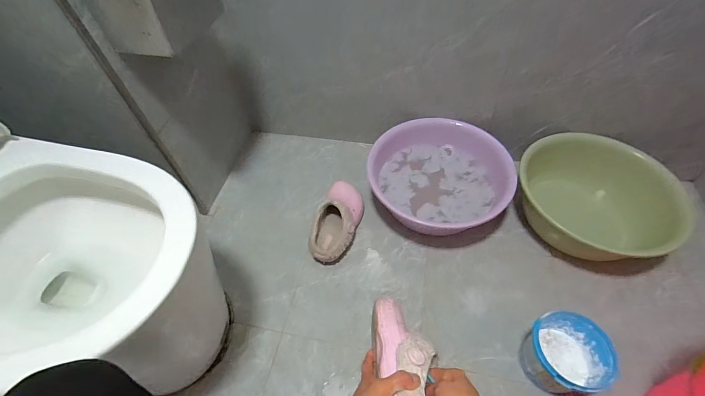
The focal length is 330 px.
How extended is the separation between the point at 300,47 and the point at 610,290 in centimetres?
95.1

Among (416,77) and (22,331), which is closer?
(22,331)

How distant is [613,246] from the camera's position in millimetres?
840

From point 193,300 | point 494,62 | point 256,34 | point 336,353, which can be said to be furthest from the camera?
point 256,34

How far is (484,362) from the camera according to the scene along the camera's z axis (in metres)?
0.671

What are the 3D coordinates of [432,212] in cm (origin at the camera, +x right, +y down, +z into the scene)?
(20.1, 3.7, 83.0)

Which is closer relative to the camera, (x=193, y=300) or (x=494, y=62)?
(x=193, y=300)

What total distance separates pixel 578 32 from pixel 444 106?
1.050ft

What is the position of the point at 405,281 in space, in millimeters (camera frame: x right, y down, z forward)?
(125, 200, 790)

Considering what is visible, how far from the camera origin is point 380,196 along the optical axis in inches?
32.36

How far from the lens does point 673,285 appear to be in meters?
0.762

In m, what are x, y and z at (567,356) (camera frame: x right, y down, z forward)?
(0.414, 0.304, 0.637)

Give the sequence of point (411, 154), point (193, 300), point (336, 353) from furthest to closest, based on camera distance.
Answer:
point (411, 154) → point (336, 353) → point (193, 300)

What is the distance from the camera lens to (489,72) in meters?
0.800

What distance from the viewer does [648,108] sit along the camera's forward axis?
843 millimetres

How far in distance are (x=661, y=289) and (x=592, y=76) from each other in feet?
1.681

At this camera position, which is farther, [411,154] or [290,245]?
[411,154]

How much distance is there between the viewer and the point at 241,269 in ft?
2.694

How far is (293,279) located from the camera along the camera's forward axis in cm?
81.2

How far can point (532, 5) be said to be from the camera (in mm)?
683

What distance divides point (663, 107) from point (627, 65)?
0.201 metres

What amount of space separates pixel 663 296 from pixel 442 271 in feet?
1.608

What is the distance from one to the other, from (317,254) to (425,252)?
271 mm
